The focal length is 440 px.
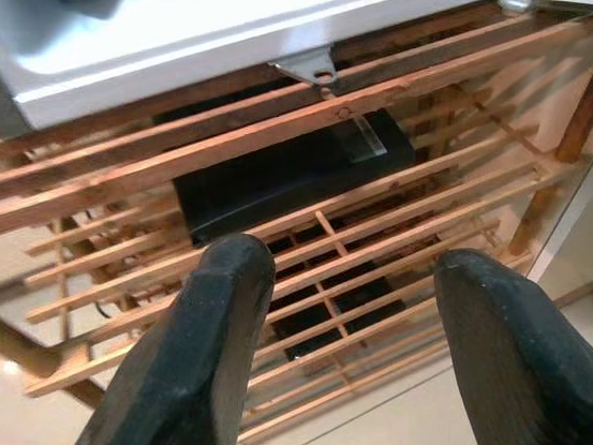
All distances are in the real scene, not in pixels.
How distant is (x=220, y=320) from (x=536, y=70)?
1.579ft

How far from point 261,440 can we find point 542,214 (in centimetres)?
58.8

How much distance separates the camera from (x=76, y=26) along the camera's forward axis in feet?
0.923

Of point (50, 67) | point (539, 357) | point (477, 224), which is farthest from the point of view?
point (477, 224)

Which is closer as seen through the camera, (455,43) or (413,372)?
(455,43)

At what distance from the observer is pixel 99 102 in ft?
0.897

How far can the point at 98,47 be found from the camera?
267 millimetres

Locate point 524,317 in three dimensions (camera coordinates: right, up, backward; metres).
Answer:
(0.036, -0.015, -0.066)

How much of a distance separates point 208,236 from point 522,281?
0.363m

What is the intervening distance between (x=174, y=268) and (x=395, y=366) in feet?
1.777

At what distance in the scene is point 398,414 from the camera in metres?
0.762

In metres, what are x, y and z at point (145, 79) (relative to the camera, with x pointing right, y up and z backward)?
(-0.094, 0.089, -0.275)

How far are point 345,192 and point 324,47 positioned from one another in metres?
0.170

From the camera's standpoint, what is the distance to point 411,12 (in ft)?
1.016

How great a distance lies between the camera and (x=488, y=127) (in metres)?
0.520

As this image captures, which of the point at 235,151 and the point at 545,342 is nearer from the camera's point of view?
the point at 545,342

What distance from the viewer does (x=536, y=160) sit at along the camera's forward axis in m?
0.489

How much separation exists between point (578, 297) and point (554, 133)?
1.715 ft

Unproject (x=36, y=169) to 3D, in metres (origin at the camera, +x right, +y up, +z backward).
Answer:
(-0.146, 0.030, -0.252)

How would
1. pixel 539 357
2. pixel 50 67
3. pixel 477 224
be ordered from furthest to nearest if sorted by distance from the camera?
pixel 477 224
pixel 50 67
pixel 539 357

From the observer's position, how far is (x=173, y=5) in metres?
0.288

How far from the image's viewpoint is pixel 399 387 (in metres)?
0.786
